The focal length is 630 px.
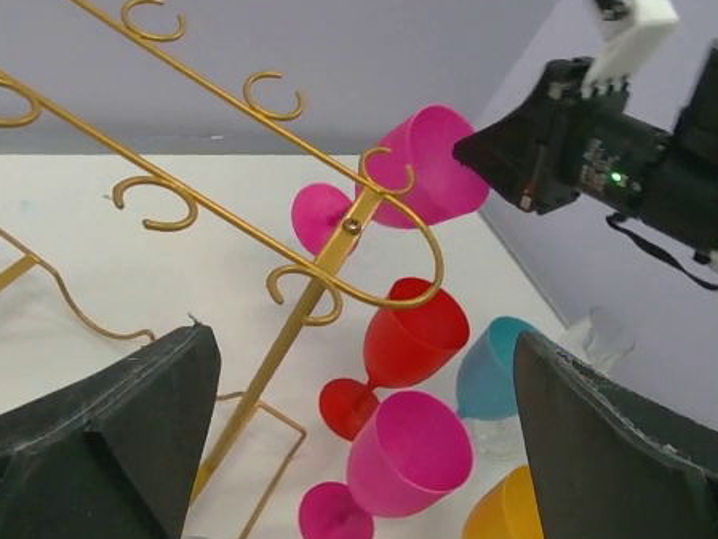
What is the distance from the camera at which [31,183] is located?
668mm

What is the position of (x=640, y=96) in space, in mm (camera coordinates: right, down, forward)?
(402, -247, 874)

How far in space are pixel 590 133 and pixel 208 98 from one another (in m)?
0.55

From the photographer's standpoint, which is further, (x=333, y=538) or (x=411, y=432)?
(x=333, y=538)

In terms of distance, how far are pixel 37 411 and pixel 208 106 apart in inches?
30.17

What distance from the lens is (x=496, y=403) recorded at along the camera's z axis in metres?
0.57

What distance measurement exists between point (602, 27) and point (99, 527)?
36.6 centimetres

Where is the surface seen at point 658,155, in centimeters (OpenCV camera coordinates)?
(17.5, -6.6, 35.7)

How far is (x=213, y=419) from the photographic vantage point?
58.0cm

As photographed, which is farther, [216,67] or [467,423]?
[216,67]

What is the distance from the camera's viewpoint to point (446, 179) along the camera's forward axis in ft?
1.55

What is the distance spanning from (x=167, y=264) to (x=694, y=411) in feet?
2.38

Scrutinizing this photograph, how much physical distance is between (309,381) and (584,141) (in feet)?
1.27

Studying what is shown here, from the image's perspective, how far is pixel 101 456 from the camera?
92 millimetres

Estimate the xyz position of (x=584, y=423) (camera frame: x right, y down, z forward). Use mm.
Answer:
(34, 23, 94)

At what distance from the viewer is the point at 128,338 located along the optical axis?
1.961 feet

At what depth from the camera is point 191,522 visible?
0.52m

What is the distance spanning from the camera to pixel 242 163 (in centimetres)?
83.9

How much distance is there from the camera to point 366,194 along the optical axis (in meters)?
0.34

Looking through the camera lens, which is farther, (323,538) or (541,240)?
(541,240)

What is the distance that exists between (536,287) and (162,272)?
56.3 cm

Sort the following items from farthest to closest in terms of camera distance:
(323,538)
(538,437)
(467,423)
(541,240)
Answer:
(541,240) > (467,423) > (323,538) > (538,437)

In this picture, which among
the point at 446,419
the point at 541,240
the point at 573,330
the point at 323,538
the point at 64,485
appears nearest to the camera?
the point at 64,485
